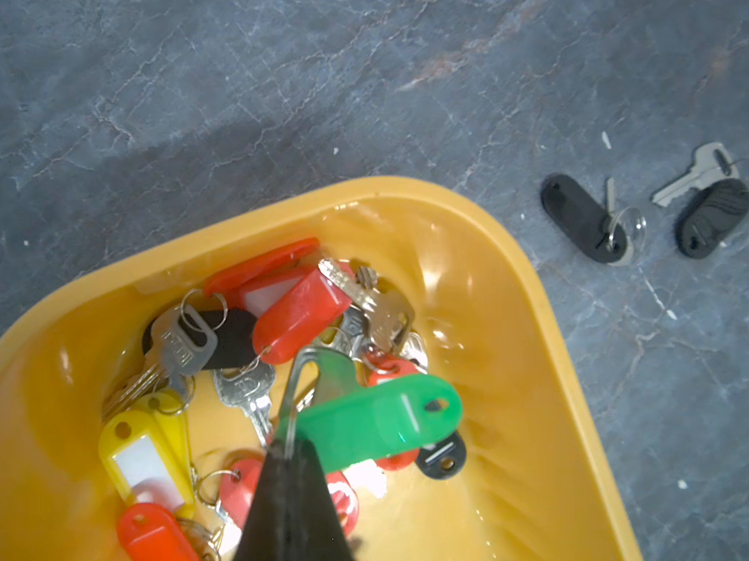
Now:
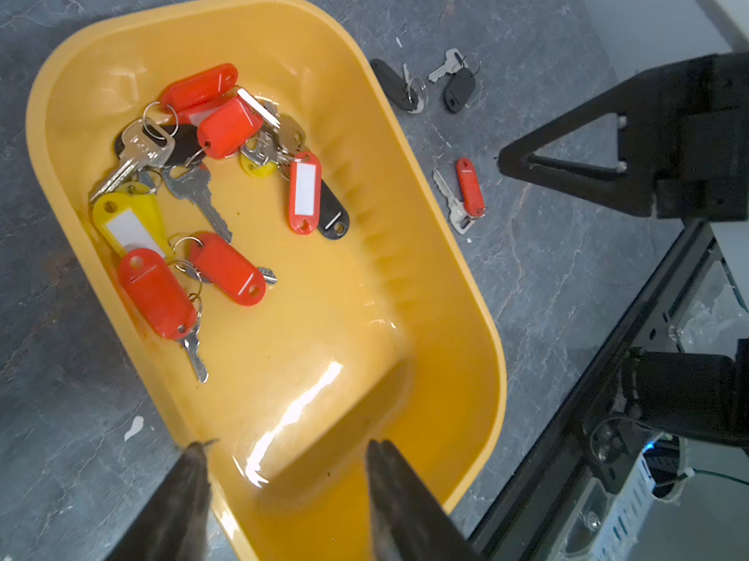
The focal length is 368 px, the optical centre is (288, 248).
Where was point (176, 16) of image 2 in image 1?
[194, 256]
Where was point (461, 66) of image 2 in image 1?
[725, 175]
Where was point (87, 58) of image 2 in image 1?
[52, 334]
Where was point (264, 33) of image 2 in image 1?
[358, 219]
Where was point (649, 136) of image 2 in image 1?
out of view
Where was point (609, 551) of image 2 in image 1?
out of view
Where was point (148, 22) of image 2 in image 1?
[146, 274]
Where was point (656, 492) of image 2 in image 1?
out of view
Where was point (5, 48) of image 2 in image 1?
[38, 203]
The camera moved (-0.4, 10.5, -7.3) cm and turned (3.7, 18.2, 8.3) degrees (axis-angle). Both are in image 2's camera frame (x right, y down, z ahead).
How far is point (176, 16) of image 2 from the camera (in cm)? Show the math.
Match in image 1: (194, 256)
Lens distortion: small, but non-square pixels can throw off triangulation
Estimated depth ≈ 15.5 cm
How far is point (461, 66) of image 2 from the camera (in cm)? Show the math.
Match in image 1: (725, 175)
Lens distortion: small, but non-square pixels can throw off triangulation
Estimated depth ≈ 33.7 cm
